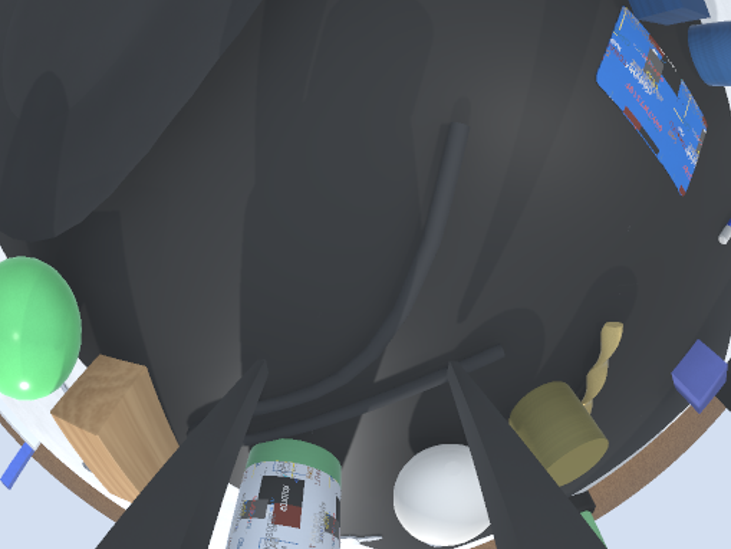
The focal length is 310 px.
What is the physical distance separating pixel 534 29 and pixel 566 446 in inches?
6.64

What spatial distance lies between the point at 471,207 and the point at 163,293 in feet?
0.41

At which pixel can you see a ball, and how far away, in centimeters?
[40,326], 7.1 centimeters

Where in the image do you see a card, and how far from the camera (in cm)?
(648, 99), 7.9 cm

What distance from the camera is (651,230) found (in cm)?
10.4

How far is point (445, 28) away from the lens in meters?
0.08

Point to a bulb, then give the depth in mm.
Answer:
(441, 496), 105 mm

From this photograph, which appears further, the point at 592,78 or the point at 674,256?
the point at 674,256

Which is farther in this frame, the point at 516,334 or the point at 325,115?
the point at 516,334

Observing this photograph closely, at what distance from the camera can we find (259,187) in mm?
97

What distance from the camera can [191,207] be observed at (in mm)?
98

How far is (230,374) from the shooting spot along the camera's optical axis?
12.6cm

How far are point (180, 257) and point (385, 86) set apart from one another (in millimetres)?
96

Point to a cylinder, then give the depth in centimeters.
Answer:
(559, 431), 10.7 centimeters

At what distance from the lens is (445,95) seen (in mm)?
86

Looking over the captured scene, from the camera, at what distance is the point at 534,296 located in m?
0.12

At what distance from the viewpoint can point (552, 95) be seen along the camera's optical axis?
0.08 meters

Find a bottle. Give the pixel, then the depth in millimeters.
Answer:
(285, 543), 89 millimeters

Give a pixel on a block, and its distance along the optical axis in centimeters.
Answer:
[117, 426], 9.4 centimeters

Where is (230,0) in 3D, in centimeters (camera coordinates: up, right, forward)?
(7.9, -3.9, 5.8)

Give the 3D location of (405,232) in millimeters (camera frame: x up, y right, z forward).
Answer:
(15, 14, 104)

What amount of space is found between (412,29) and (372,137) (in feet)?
0.13

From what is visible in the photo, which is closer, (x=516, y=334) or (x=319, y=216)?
(x=319, y=216)
